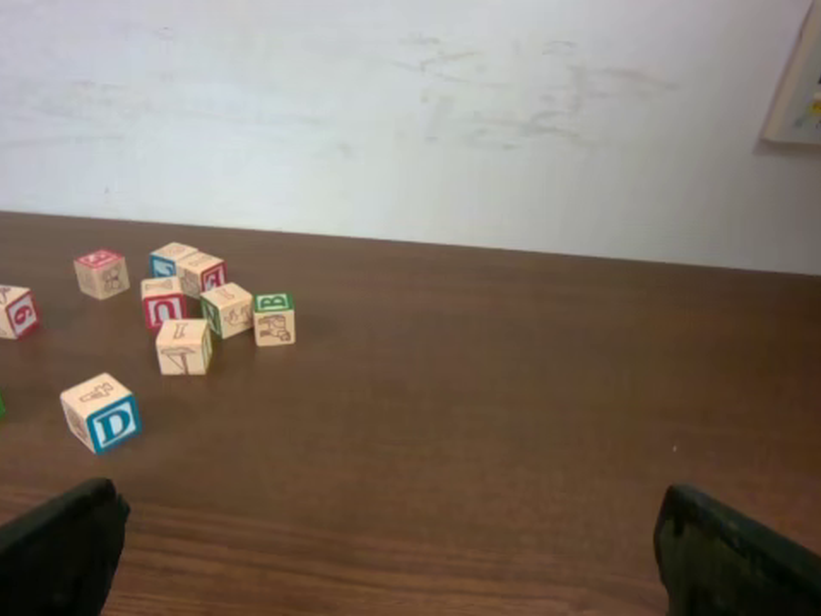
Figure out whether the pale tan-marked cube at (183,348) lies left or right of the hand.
left
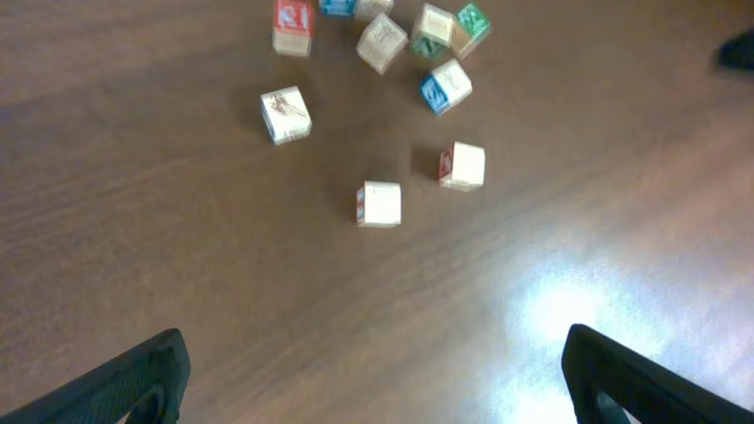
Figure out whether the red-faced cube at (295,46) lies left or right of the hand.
left
